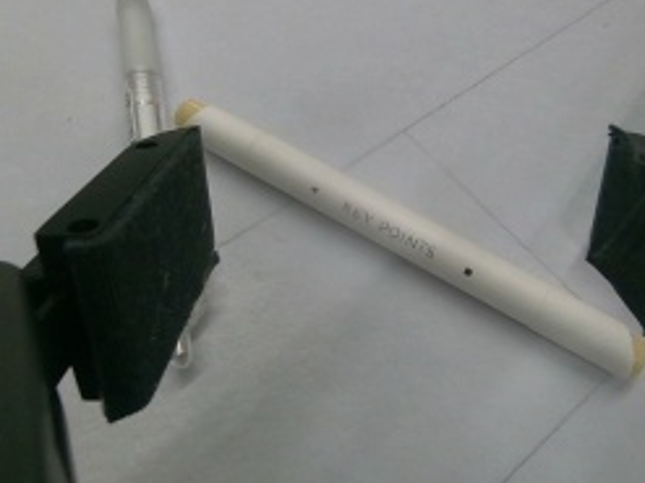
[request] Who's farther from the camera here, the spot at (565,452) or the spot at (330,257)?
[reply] The spot at (330,257)
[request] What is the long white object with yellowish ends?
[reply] A marker pen
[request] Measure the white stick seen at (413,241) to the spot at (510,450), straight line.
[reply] 57 mm
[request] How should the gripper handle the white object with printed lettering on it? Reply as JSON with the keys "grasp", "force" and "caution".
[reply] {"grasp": "close the jaws across the middle of the barrel", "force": "light to moderate", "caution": "it is round and may roll, so line up the jaws before closing"}
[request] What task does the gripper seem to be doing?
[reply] Picking up a marker
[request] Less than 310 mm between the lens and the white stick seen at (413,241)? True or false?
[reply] True
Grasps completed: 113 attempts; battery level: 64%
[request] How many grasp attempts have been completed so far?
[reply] 113 grasp attempts have been completed.
